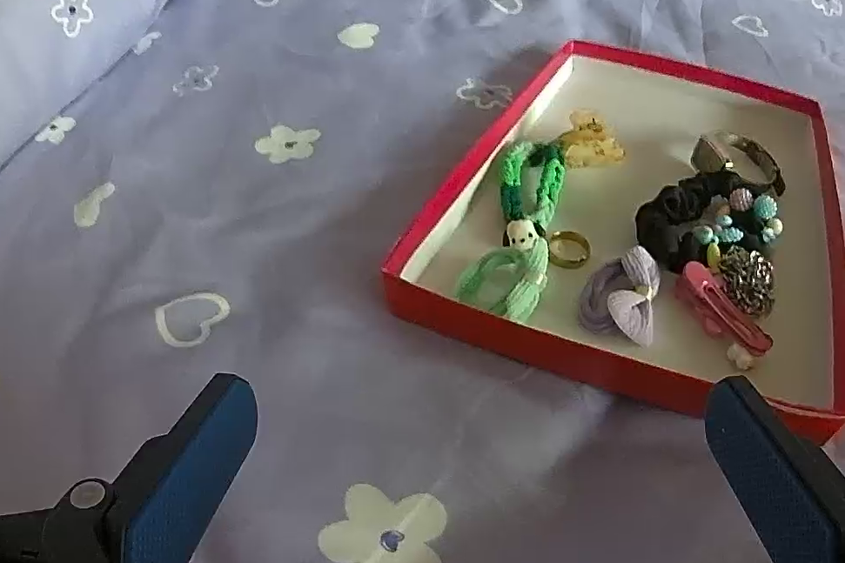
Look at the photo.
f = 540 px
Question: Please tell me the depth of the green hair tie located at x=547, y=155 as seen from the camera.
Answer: 31.7 centimetres

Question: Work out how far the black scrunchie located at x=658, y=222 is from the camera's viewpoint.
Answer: 26.5 centimetres

